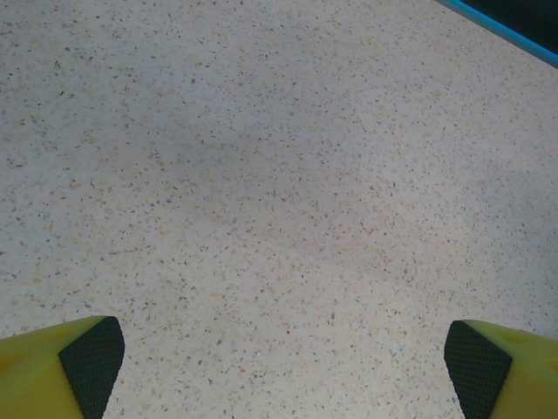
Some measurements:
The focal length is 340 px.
Does the camera see point (536, 91) from a shorter distance than point (148, 215)? no
How far away from the viewer does point (308, 159) sit, in cm? Just the number. 31.2
Can you measure point (215, 312) to point (536, 91), in cm? Just the number. 49.0
Along the viewing direction, how far away is point (269, 106), in cm? Just the number. 31.3
